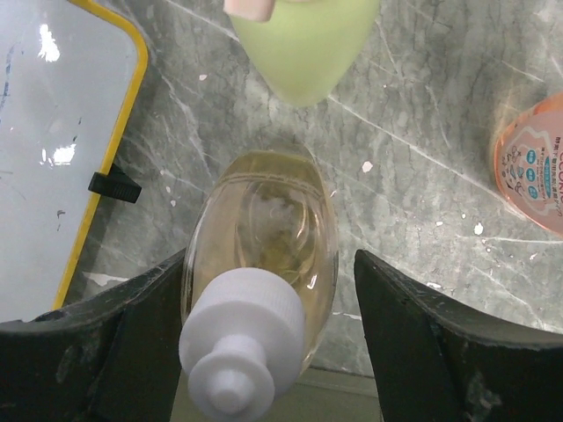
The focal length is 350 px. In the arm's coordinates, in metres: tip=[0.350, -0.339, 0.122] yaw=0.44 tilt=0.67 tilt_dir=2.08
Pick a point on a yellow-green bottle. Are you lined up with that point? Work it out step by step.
Yellow-green bottle: at (300, 43)
Spot straight below the gripper: (283, 256)
Gap right in the picture ≈ 0.007 m
Gap up in the picture ≈ 0.081 m
Picture right, in the arm's axes = (cos(yaw), sin(yaw)) = (cos(0.44), sin(0.44)) = (0.905, 0.426)
Picture up, in the arm's axes = (-sin(yaw), cos(yaw)) = (-0.426, 0.905)
Move = gap right × picture right + gap up × picture up = 0.007 × (0.905, 0.426) + 0.081 × (-0.426, 0.905) = (-0.028, 0.076) m
Target = tip + move = (0.350, -0.339) + (-0.028, 0.076) = (0.322, -0.263) m
Length of the move = √((-0.028)² + 0.076²) = 0.081 m
Lined up (within 0.02 m)? 0.081 ≥ 0.02, so no
